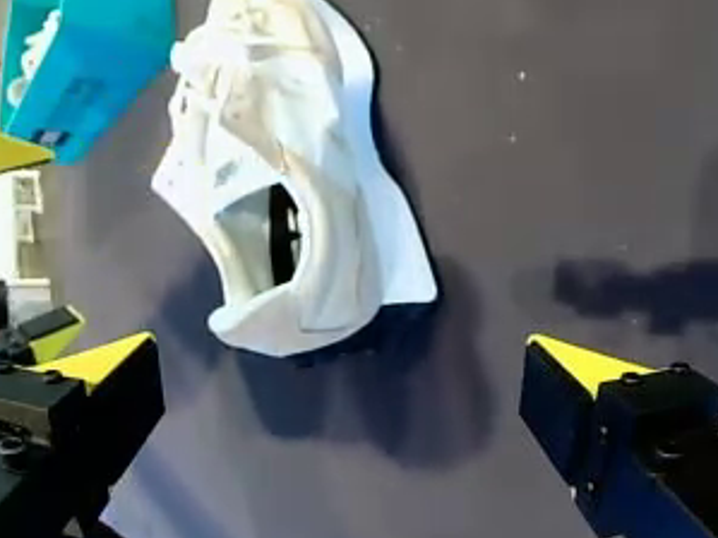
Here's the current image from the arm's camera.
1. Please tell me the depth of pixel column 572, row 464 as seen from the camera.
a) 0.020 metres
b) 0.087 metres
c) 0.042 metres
b) 0.087 metres
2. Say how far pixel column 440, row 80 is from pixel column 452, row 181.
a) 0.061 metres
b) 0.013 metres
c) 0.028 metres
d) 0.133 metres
a) 0.061 metres
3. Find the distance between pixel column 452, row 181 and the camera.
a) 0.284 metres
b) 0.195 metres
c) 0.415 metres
a) 0.284 metres
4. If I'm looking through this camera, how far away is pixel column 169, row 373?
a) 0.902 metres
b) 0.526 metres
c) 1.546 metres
b) 0.526 metres
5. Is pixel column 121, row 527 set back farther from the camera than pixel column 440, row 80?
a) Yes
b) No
a) Yes
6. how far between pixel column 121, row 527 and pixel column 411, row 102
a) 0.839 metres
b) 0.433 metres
a) 0.839 metres
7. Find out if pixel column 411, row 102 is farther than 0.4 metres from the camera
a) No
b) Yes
a) No
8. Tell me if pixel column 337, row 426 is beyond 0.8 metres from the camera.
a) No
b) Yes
a) No
